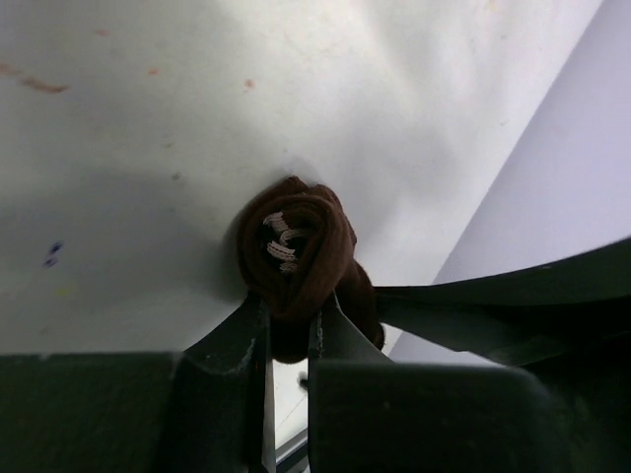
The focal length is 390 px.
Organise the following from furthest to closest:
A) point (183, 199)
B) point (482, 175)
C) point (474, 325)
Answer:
1. point (482, 175)
2. point (474, 325)
3. point (183, 199)

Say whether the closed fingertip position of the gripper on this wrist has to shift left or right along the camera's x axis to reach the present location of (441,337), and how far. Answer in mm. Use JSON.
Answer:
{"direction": "right", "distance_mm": 59}

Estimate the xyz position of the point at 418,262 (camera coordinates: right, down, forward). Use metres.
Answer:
(0.100, 0.023, 0.371)

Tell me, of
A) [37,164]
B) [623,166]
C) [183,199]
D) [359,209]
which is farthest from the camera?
[623,166]

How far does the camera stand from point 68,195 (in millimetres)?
81

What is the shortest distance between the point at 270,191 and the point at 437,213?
0.229 meters

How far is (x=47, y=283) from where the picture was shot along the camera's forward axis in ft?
0.286

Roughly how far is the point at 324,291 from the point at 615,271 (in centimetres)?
7.8

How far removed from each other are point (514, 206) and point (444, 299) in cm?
41.0

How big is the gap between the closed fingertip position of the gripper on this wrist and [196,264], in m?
0.042

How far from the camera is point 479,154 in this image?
0.337 metres

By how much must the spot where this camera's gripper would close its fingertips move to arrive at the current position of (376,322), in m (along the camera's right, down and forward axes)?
(0.031, 0.017, 0.009)

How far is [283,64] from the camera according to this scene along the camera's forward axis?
108mm

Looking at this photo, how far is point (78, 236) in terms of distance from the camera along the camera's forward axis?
0.287ft

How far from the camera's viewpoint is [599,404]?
0.109 metres

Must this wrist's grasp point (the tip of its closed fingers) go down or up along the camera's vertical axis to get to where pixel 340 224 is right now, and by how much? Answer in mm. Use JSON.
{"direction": "up", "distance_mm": 22}

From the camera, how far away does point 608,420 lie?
103 millimetres

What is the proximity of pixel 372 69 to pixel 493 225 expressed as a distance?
41.3 centimetres

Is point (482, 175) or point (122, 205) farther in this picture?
point (482, 175)

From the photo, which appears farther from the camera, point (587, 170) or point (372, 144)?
point (587, 170)

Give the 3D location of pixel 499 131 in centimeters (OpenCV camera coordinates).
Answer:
(17.1, -9.9, 35.3)

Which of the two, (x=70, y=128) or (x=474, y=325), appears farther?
(x=474, y=325)

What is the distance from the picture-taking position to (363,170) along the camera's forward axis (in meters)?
0.181

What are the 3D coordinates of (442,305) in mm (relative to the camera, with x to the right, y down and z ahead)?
(46, 24, 137)

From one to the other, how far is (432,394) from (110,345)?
0.108 meters

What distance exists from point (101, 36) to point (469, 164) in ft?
1.021

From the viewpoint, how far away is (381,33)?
136 millimetres
